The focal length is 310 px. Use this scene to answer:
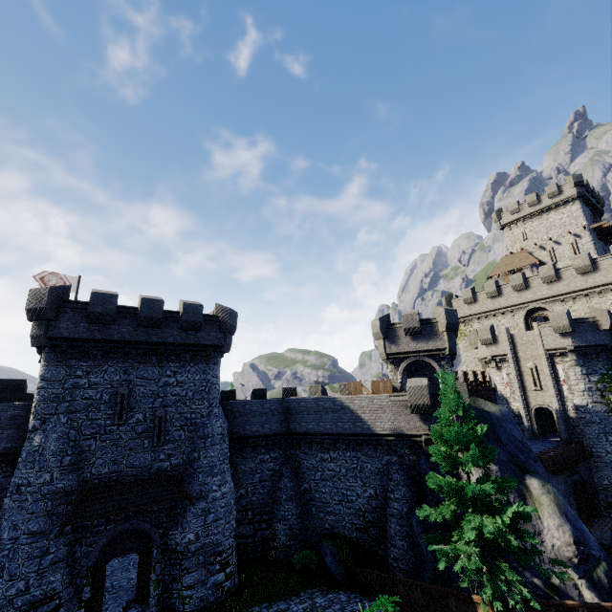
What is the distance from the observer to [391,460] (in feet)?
68.6

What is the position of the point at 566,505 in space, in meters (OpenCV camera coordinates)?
(14.88, 11.38, 17.47)

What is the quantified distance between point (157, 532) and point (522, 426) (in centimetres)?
3355

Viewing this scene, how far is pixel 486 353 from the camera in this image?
3494 cm

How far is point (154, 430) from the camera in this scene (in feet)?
60.6

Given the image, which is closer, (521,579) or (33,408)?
(521,579)

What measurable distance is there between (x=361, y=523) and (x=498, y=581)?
10.3 meters

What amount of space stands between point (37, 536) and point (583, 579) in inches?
1042

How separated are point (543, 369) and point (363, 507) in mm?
22928

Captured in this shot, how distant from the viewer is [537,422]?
104 ft

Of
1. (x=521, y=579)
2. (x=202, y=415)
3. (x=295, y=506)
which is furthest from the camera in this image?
(x=295, y=506)

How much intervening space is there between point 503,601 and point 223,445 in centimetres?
1586

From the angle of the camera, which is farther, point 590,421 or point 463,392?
point 590,421

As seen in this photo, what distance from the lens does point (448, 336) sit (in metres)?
24.4

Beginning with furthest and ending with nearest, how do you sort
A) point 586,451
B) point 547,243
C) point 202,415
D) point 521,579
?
point 547,243 → point 586,451 → point 202,415 → point 521,579

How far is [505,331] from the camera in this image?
33031 mm

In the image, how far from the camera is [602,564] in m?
15.7

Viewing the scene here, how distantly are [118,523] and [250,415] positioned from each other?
9.71 metres

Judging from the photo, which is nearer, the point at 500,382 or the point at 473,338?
the point at 500,382

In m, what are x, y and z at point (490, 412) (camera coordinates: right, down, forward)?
(13.32, 7.71, 22.14)

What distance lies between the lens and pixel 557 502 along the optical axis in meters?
17.4

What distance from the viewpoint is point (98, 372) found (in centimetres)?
1769

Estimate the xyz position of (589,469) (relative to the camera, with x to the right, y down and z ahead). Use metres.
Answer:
(24.60, 14.23, 26.55)
